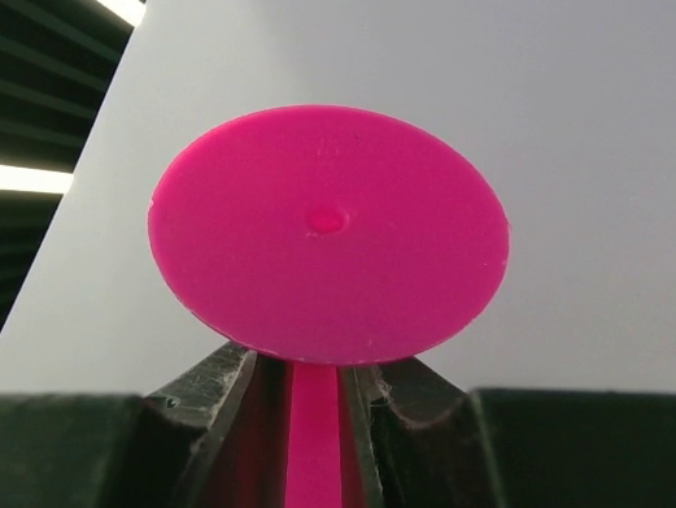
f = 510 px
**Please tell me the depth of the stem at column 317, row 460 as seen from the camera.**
11.9 cm

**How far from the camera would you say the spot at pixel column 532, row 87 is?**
57.8 cm

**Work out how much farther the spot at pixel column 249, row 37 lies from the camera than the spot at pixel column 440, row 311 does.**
52.2 cm

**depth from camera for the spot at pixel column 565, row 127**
57.8 cm

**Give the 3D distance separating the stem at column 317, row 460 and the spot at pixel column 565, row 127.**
56.2 cm

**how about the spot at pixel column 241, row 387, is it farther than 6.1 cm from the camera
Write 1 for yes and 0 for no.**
1

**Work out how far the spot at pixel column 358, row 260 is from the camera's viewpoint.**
9.9 cm

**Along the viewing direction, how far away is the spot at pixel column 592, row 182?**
58.1 cm

